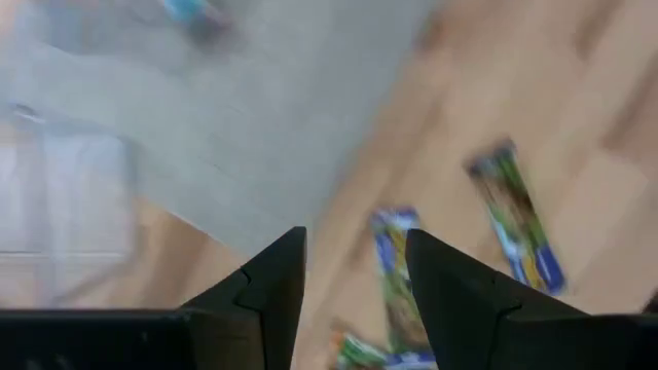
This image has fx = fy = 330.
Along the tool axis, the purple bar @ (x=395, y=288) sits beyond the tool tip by 14.1 cm.
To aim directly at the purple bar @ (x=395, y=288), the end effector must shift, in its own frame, down.
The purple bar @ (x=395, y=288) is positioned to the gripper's right.
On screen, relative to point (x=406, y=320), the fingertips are higher.
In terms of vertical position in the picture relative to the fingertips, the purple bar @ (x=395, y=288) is further down.
